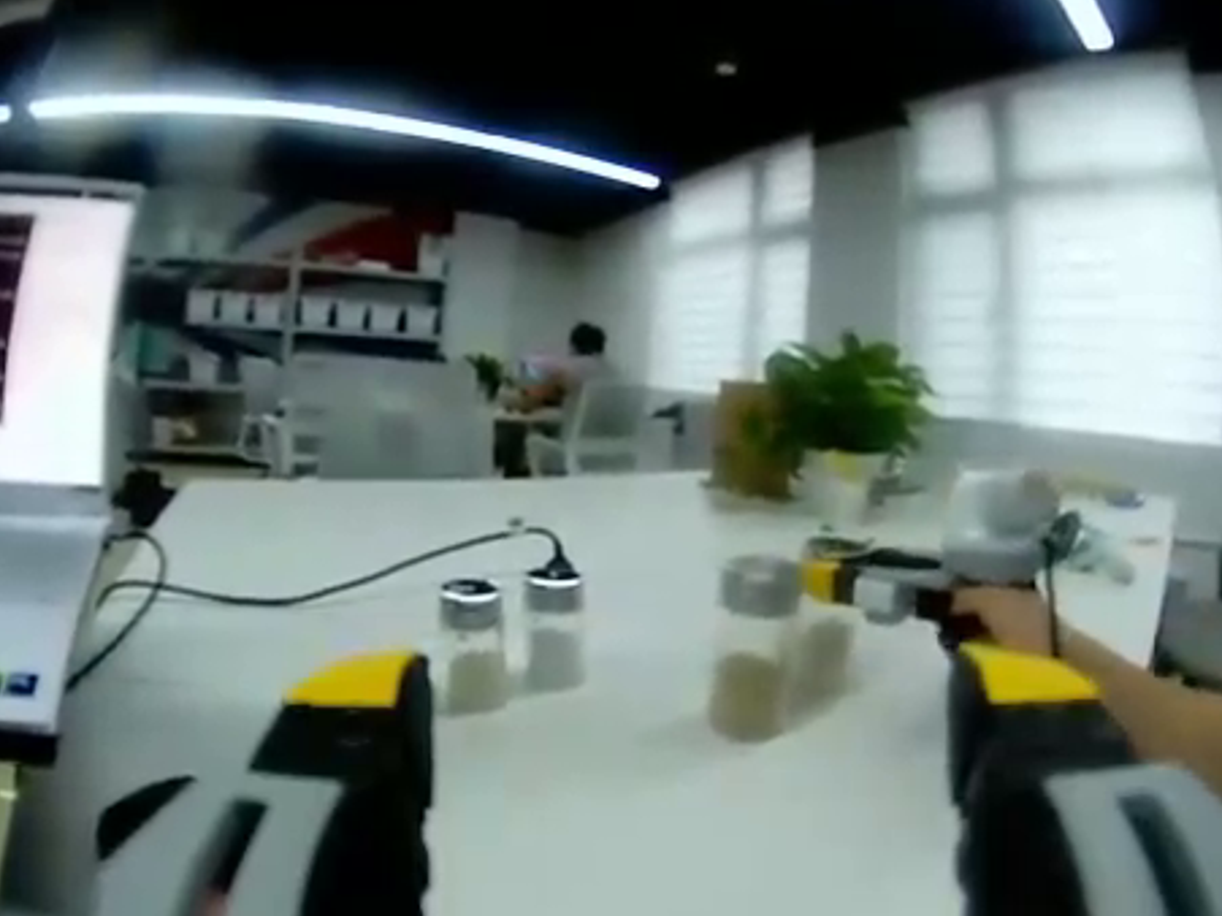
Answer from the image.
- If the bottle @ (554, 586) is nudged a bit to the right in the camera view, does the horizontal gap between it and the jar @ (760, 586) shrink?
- Yes
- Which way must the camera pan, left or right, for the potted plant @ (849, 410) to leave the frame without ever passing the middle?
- Left
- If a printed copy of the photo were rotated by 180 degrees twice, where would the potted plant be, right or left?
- Right
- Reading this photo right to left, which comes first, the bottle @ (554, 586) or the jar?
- The jar
